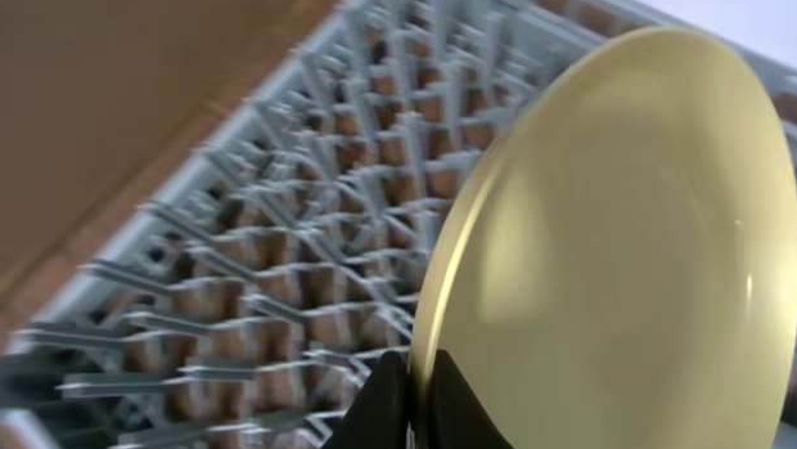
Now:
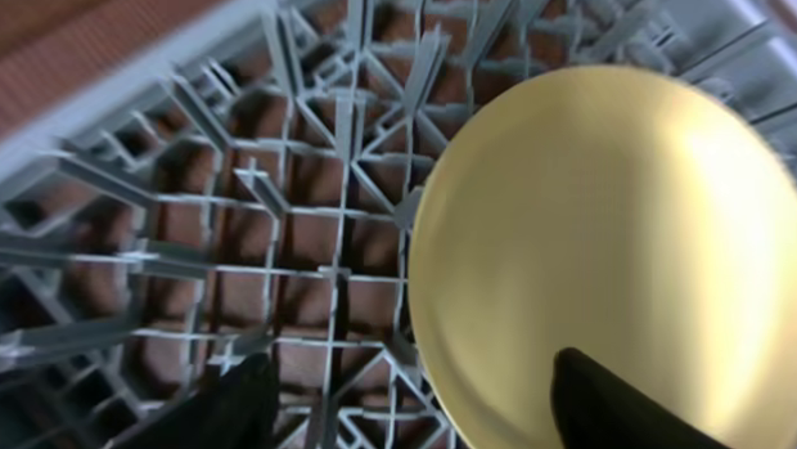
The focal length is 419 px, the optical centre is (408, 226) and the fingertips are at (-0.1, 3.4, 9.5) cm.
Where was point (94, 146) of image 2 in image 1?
[129, 264]
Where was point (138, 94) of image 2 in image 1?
[150, 226]
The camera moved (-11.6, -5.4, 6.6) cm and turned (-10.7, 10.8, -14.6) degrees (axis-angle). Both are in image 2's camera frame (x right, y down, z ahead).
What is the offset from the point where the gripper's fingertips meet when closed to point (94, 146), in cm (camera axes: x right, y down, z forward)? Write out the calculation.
Same point in image 1: (129, 264)
Lens distortion: small
With the camera's turn undone = (129, 264) rotated by (10.7, -10.8, 14.6) degrees = (1, 89)
Disparity in x = 1 - 94 = -93 px
Pixels from centre = 1 - 408 = -407 px
Depth = (focal length * move right - pixels from centre * move ahead) / disparity = (419 * (-11.6) - (-407) * 6.6) / (-93) = (-4860.4 - (-2686.2)) / (-93) = -2174.2 / (-93) = 23.4 cm
Right of the camera: about -17.8 cm
Down from the camera: about -4.5 cm
Offset = (right, down, depth) - fingertips = (-17.8, -4.5, 23.4) - (-0.1, 3.4, 9.5) = (-17.7, -7.9, 13.9) cm
Between the fingers? no
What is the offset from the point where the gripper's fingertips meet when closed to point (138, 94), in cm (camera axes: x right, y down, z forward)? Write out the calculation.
Same point in image 1: (150, 226)
Lens distortion: small
With the camera's turn undone = (150, 226) rotated by (10.7, -10.8, 14.6) degrees = (35, 51)
Disparity in x = 35 - 138 = -103 px
Pixels from centre = 35 - 408 = -373 px
Depth = (focal length * move right - pixels from centre * move ahead) / disparity = (419 * (-11.6) - (-373) * 6.6) / (-103) = (-4860.4 - (-2461.8)) / (-103) = -2398.6 / (-103) = 23.3 cm
Right of the camera: about -15.2 cm
Down from the camera: about -7.4 cm
Offset = (right, down, depth) - fingertips = (-15.2, -7.4, 23.3) - (-0.1, 3.4, 9.5) = (-15.1, -10.8, 13.8) cm
Between the fingers? no
